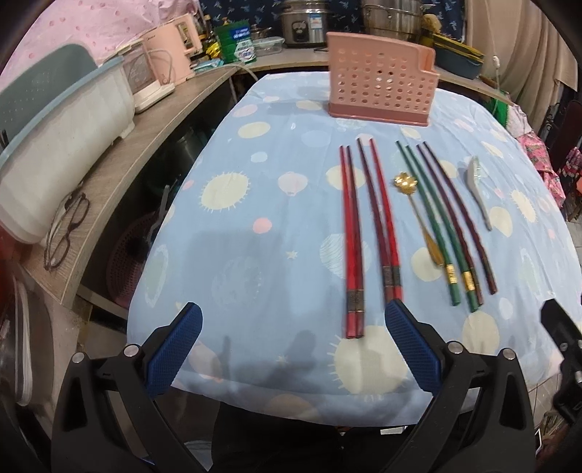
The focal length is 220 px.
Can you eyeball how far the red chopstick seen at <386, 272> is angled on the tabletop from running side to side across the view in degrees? 87
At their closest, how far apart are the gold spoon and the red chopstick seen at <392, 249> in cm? 1.2
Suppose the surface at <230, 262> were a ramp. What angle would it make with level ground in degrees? 0
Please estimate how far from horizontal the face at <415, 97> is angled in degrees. 88
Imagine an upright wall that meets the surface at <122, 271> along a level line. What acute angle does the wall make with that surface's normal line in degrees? 77
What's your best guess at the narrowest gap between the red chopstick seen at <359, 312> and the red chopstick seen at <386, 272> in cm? 1.6
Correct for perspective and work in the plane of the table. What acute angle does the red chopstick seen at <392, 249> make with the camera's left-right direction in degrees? 84
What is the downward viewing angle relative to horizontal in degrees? 57
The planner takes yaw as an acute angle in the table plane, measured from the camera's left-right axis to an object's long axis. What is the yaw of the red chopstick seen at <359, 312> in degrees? 87
